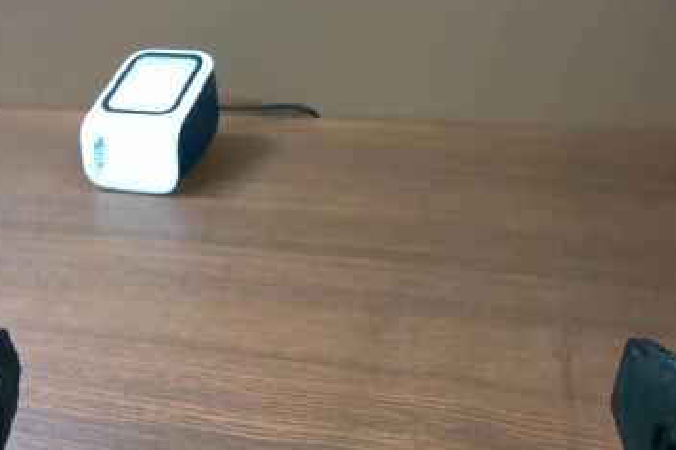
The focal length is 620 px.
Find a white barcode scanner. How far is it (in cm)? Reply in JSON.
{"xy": [151, 119], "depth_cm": 50.1}
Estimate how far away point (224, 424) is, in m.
0.31
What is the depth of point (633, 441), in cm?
9.0
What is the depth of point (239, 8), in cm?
60.9
